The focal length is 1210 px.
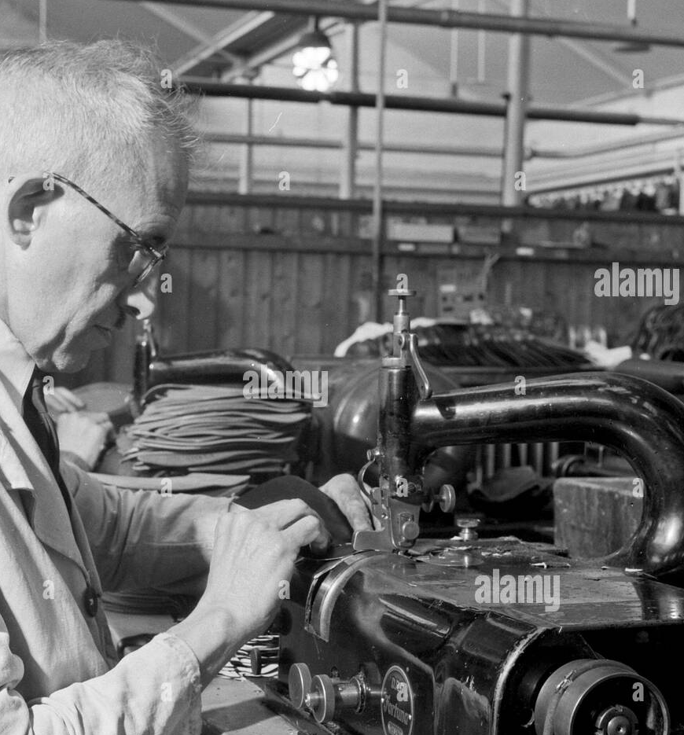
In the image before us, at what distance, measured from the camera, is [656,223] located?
7.15 m

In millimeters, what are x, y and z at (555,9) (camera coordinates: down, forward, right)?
(-3197, 11102, 1905)

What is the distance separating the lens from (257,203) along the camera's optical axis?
6.31 meters

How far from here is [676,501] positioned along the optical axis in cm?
131

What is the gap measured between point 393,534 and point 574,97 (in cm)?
1409

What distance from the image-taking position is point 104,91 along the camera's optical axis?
1.22 metres

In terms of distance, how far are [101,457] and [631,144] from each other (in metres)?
11.4

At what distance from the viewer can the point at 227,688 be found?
1.56 metres

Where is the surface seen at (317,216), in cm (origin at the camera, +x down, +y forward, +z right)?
(-80, 645, -13)

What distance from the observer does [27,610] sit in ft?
3.63

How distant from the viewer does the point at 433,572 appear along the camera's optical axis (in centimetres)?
128

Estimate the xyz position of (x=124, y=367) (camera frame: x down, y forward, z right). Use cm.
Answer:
(0, 570, -103)

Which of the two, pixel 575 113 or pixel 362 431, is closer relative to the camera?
pixel 362 431

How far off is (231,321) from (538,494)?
3.74 m

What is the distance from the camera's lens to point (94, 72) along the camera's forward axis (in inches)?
48.4

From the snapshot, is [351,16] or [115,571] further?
[351,16]

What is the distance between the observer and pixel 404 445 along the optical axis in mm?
1440

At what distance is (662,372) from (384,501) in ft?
7.42

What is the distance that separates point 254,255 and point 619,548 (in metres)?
4.66

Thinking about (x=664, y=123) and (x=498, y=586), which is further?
(x=664, y=123)

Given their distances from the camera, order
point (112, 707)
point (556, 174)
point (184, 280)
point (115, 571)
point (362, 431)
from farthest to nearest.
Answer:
point (556, 174), point (184, 280), point (362, 431), point (115, 571), point (112, 707)

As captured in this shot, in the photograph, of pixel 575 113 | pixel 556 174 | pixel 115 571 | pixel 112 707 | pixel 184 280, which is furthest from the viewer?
pixel 556 174

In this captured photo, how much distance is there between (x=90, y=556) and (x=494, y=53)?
43.1 feet
